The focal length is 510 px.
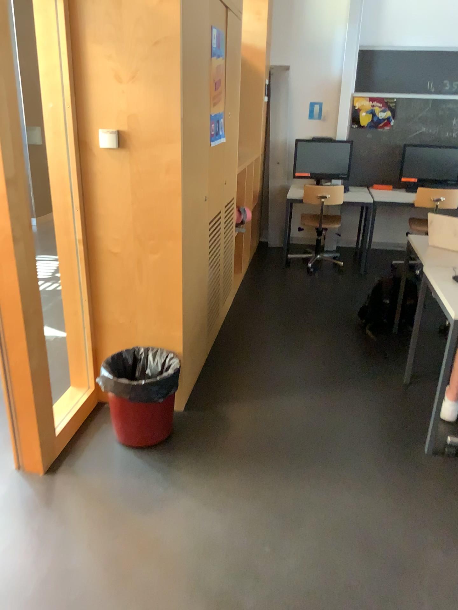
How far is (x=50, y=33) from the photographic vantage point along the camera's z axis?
2082 mm

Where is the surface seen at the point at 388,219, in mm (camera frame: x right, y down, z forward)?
(1571, -774, 4961)

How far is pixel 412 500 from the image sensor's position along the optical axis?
85.2 inches

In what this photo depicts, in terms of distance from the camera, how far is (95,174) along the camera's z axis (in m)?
2.30

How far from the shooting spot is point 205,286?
9.84 ft

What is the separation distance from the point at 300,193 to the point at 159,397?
3136 millimetres

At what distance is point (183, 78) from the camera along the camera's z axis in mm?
2322

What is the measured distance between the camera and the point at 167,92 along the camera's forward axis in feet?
6.88

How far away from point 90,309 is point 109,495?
892 mm

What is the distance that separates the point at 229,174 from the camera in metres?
3.61

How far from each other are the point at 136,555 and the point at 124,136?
1.69m

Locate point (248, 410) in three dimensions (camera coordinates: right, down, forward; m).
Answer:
(0.11, 0.61, 2.77)

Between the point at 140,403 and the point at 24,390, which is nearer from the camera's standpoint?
the point at 24,390

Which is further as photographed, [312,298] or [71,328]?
[312,298]

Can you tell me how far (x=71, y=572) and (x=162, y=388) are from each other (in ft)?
2.60

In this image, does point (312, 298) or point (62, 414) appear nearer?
point (62, 414)

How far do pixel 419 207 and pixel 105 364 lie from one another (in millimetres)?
3434

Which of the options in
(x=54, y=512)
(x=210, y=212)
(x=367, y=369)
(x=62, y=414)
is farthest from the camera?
(x=367, y=369)

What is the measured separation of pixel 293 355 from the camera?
342cm

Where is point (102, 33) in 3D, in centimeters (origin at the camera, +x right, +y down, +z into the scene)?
(-51, -108, 208)

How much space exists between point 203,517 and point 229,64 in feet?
8.83

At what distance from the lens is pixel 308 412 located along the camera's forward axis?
277 centimetres

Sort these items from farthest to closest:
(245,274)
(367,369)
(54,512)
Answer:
(245,274), (367,369), (54,512)
